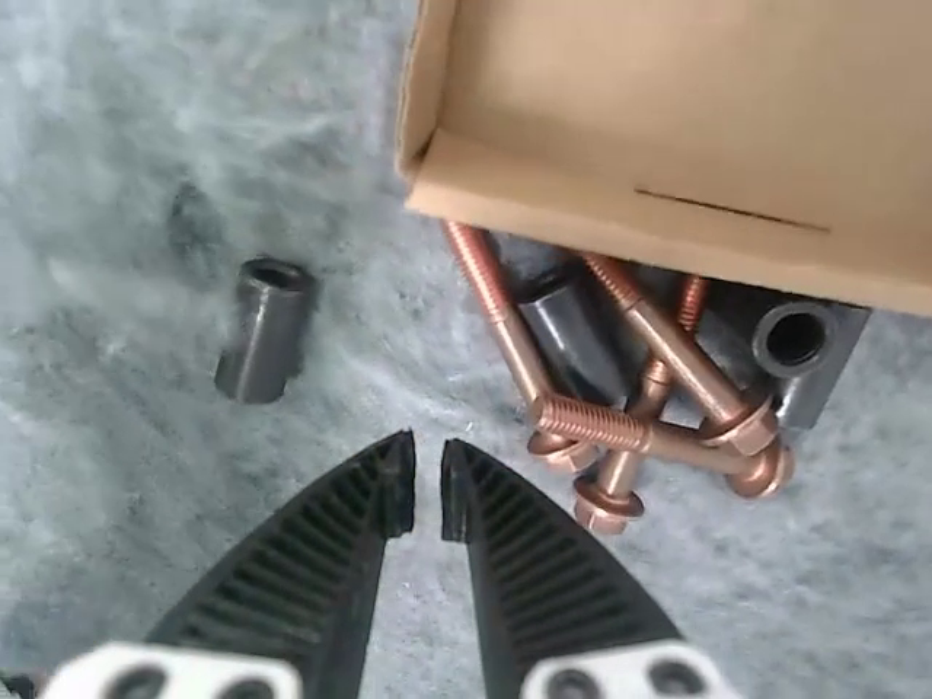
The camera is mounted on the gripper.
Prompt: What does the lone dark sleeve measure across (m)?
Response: Approx. 0.018 m.

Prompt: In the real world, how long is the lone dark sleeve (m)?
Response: Approx. 0.040 m.

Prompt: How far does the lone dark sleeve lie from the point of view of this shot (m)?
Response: Approx. 0.174 m.

